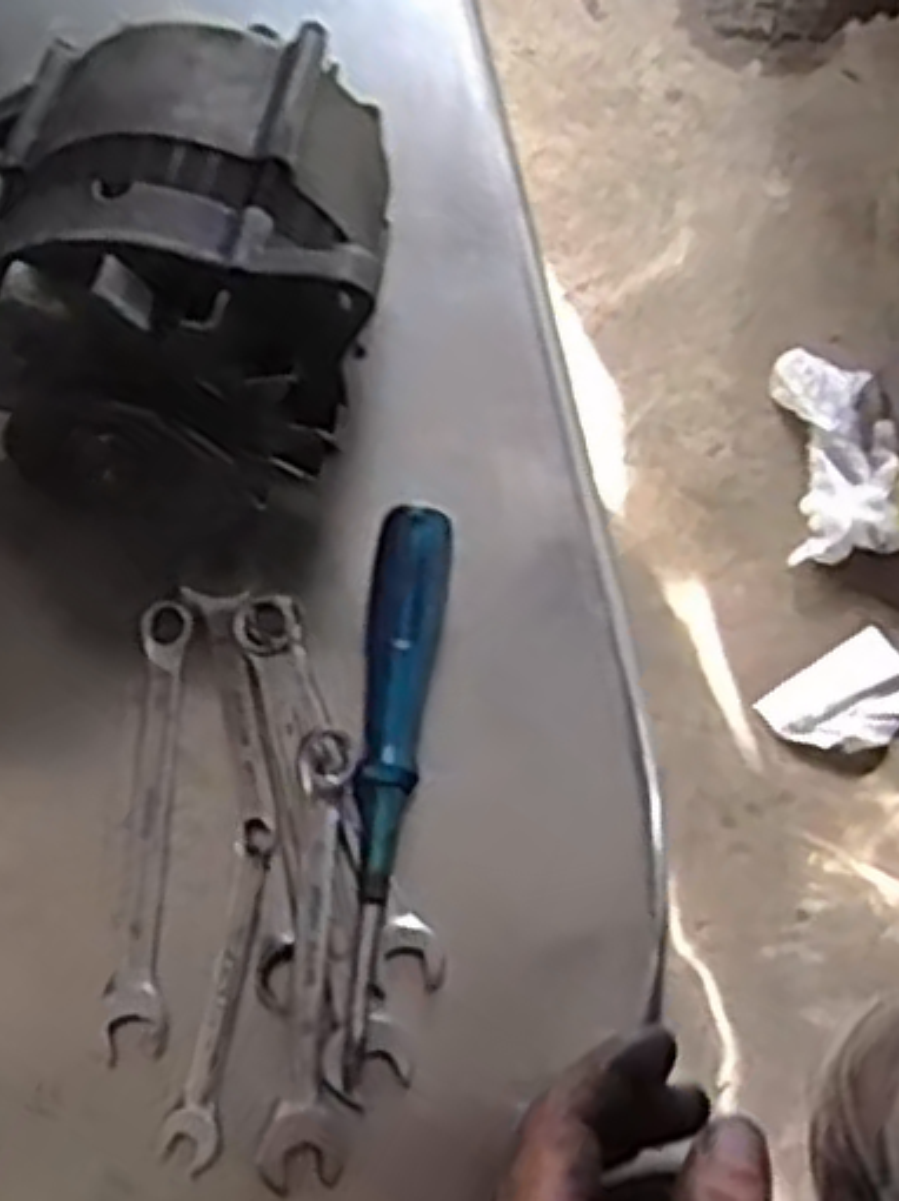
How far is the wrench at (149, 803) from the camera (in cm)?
48.4
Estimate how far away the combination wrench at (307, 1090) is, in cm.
46.1
